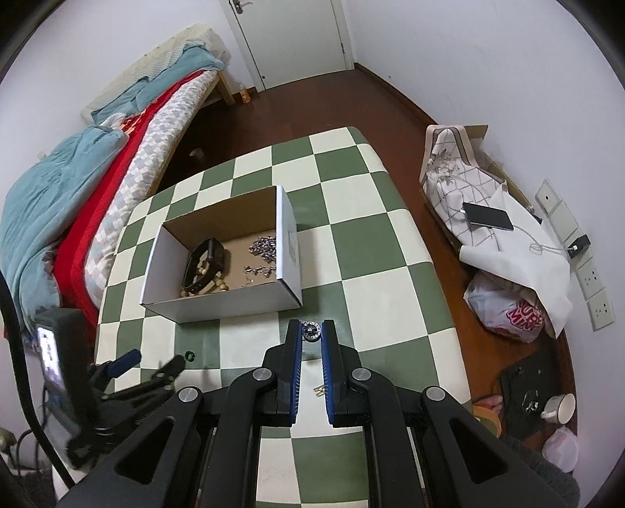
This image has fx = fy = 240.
Prompt: From the camera's viewpoint, is the spot at pixel (x=239, y=295) closer in than the spot at pixel (x=211, y=182)? (yes/no)
Response: Yes

Prompt: the depth at the spot at pixel (x=301, y=152)? Give it in cm. Just the number.
Response: 39.2

Prompt: Quick one: depth of the spot at pixel (x=438, y=186)? Give it in cm. Just the number.
Response: 57.5

Prompt: Please tell me the depth of the spot at pixel (x=282, y=214) as seen from the camera. Give it in cm. Just the number.
Response: 23.2

Prompt: How far does the spot at pixel (x=444, y=289) lie from the point of view of this shot? Give it in cm. Just the number.
Response: 65.1

Prompt: does the camera sit more than 81 centimetres from the spot at pixel (x=226, y=91)
(yes/no)
Response: Yes

